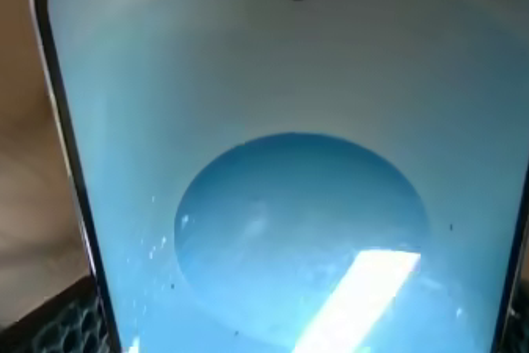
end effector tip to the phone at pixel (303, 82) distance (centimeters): 4.6
